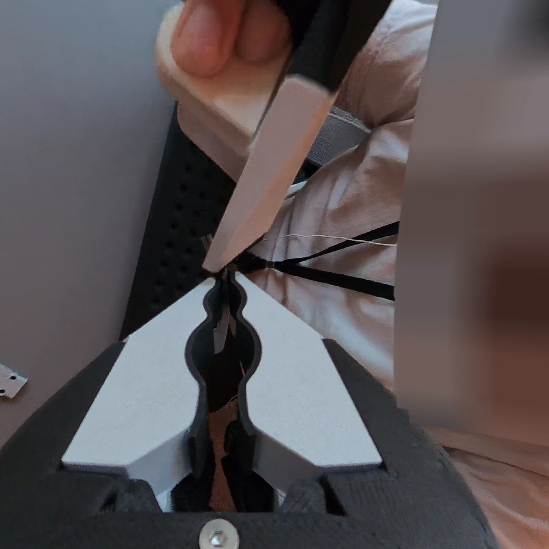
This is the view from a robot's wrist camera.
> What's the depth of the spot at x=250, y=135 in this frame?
approximately 11.1 centimetres
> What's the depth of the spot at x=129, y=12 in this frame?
approximately 34.5 centimetres
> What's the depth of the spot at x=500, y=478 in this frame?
approximately 27.8 centimetres
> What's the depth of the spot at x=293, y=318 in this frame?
approximately 10.6 centimetres
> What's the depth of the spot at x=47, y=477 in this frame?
approximately 5.3 centimetres
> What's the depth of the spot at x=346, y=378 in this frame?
approximately 8.4 centimetres
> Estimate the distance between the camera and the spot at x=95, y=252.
approximately 33.7 centimetres
